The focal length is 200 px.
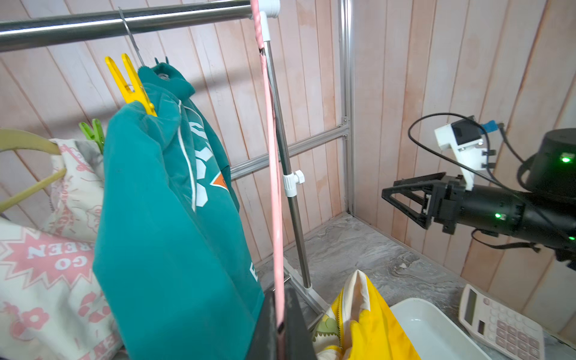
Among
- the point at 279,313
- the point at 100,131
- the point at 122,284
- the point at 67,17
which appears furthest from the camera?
the point at 100,131

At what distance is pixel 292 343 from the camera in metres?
0.065

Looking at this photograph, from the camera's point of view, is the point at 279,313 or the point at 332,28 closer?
the point at 279,313

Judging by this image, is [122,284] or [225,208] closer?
[122,284]

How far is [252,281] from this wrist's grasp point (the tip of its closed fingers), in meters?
0.178

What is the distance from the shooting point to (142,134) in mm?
152

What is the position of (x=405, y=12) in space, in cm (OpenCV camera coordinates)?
(33.0, -43.3, 54.1)

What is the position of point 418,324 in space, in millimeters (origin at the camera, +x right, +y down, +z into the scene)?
(345, 331, 509)

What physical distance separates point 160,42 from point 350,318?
71.7cm

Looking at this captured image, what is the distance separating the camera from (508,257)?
0.530 m

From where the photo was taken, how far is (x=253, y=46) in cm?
58.9

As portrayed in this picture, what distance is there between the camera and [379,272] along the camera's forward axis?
2.168ft

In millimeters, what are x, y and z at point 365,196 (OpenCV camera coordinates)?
(365, 52, 888)

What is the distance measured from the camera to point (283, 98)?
0.675 metres

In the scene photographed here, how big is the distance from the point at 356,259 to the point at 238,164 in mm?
513

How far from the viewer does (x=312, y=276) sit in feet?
2.258

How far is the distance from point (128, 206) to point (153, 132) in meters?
0.065

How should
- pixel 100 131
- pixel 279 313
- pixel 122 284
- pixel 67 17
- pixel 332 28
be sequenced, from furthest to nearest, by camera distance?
pixel 332 28, pixel 100 131, pixel 67 17, pixel 122 284, pixel 279 313

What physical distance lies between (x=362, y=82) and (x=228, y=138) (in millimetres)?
504

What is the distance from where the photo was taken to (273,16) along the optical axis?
32.8 cm

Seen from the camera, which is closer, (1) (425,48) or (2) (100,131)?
(2) (100,131)

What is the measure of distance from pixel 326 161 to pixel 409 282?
18.82 inches

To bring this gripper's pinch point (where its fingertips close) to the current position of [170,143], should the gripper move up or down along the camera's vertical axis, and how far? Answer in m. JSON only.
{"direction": "up", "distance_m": 0.090}

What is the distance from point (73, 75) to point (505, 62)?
921 millimetres

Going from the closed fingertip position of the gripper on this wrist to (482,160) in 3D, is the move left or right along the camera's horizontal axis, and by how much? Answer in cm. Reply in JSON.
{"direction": "right", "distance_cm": 26.5}

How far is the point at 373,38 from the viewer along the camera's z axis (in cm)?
63.4

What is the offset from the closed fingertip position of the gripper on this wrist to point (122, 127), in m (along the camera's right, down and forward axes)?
(-0.118, -0.090, 0.054)
